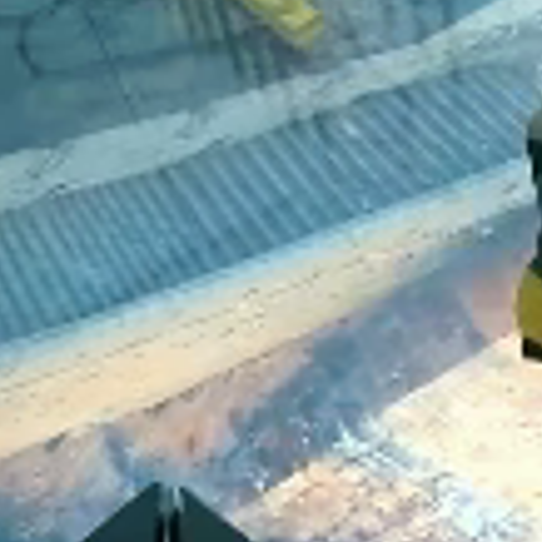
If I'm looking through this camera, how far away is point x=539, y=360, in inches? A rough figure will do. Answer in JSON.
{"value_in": 19}
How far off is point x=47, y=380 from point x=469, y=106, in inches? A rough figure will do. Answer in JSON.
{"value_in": 10}
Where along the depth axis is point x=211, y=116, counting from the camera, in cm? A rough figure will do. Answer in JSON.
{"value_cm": 66}
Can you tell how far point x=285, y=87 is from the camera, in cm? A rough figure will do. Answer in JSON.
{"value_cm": 66}
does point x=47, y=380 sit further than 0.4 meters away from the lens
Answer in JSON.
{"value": true}
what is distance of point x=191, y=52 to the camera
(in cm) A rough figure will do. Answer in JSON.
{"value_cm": 71}
